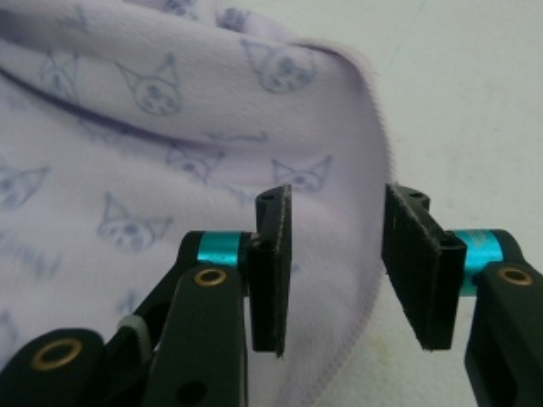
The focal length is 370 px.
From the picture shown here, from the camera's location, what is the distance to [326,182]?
0.540 ft

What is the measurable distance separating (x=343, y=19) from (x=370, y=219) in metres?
0.168

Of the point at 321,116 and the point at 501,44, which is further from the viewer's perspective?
the point at 501,44

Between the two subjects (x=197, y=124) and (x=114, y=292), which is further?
(x=197, y=124)

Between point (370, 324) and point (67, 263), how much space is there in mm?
111

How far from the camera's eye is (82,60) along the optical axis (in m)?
0.178

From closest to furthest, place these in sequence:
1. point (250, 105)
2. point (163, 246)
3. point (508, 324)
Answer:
point (508, 324) → point (163, 246) → point (250, 105)

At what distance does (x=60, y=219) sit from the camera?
0.155 meters

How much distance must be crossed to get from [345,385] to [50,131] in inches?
6.70

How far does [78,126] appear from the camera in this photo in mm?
183

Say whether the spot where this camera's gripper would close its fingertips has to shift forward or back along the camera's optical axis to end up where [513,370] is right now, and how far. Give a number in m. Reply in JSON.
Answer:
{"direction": "back", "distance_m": 0.058}

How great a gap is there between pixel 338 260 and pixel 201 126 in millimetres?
88

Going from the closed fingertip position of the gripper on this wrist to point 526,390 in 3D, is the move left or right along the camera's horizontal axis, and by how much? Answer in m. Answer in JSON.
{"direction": "right", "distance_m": 0.019}

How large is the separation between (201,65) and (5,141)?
0.097 m

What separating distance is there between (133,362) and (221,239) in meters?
0.028

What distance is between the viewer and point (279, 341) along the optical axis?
0.079m

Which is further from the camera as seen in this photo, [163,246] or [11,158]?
[11,158]

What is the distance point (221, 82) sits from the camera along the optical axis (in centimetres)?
16.6

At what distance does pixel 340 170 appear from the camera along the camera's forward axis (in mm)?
167

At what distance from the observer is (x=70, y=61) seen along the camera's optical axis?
18.0cm

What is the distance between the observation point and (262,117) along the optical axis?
16.9 cm

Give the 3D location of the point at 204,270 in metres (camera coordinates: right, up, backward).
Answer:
(-0.013, -0.013, -0.073)

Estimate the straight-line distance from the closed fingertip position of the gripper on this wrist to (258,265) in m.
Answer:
0.043

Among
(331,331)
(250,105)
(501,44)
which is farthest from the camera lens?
(501,44)

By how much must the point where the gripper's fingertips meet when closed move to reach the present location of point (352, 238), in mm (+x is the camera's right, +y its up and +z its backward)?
(14, -7, -31)

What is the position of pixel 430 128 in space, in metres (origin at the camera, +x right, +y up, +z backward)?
(0.085, 0.040, -0.191)

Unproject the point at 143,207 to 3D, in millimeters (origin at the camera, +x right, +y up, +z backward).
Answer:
(-53, -2, -158)
